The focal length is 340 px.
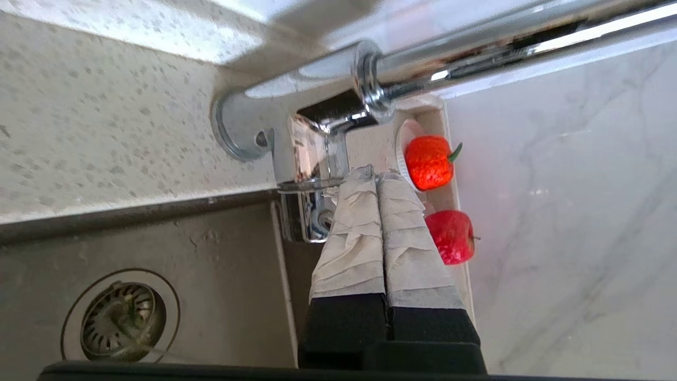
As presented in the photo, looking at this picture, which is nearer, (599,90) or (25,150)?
(25,150)

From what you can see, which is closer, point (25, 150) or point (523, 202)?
point (25, 150)

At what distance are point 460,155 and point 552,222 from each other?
0.161 m

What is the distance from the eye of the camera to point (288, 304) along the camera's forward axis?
57.6 cm

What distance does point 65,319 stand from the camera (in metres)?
0.317

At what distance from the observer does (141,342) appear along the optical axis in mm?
371

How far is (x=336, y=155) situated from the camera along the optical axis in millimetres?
218

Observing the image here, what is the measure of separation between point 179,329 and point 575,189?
1.773 ft

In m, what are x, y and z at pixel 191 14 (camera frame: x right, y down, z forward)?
(-0.087, -0.107, 0.202)

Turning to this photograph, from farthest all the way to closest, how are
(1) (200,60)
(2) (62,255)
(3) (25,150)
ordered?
(2) (62,255), (1) (200,60), (3) (25,150)

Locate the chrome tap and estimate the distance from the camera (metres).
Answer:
[312,159], 0.213 metres

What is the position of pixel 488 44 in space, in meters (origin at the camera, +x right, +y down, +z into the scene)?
(0.068, -0.068, 0.156)

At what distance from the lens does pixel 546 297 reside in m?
0.491

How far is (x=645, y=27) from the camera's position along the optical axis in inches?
5.19

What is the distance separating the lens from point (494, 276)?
1.737 feet

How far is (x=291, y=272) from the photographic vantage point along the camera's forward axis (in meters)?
0.572

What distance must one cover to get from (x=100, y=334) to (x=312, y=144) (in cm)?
30.5

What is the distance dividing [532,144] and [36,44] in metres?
0.530
